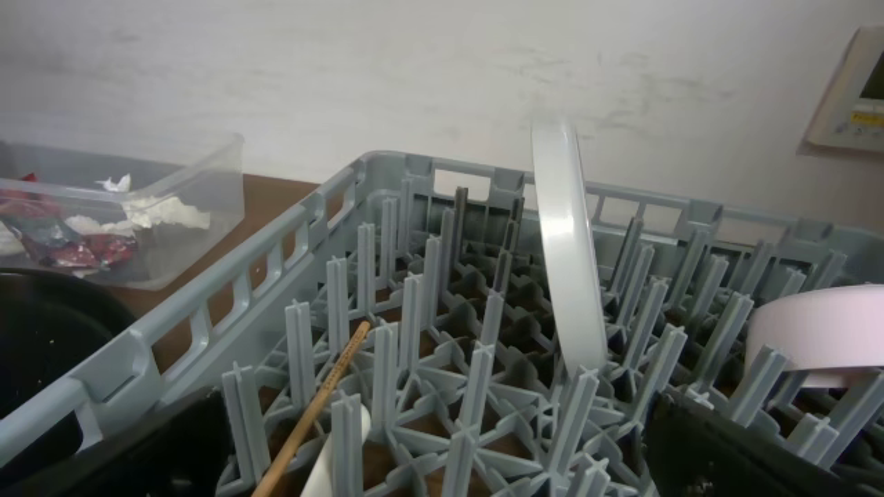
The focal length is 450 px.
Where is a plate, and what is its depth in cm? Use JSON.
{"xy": [567, 249], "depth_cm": 22.5}
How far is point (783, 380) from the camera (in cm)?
31.0
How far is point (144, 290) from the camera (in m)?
0.398
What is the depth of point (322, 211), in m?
0.378
